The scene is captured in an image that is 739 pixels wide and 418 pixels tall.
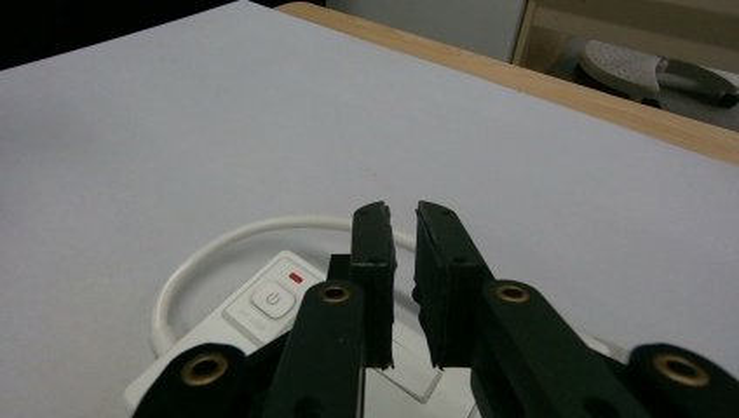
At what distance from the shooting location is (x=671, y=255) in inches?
8.25

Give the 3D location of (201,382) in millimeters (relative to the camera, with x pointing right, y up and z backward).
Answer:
(-23, -24, -53)

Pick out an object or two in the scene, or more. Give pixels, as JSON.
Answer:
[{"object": "looped cable", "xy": [187, 265]}]

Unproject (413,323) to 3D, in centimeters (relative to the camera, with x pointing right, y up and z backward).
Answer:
(2.2, -5.5, -18.1)

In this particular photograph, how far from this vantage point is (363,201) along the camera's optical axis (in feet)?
0.786

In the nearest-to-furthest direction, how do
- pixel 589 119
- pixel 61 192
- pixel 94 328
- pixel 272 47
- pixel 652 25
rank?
pixel 94 328 → pixel 61 192 → pixel 589 119 → pixel 272 47 → pixel 652 25

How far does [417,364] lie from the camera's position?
141 mm

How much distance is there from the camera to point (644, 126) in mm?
337

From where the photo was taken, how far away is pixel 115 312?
183 mm

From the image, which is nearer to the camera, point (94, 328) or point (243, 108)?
point (94, 328)

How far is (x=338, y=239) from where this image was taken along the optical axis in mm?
217

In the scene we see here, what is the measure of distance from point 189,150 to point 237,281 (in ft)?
0.427

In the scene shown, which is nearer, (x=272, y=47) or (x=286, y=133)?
(x=286, y=133)

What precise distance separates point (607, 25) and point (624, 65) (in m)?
0.485

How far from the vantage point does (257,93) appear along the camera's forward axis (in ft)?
1.112

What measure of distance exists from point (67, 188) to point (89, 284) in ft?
0.299

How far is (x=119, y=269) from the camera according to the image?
0.202 m

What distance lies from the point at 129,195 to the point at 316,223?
13.9cm
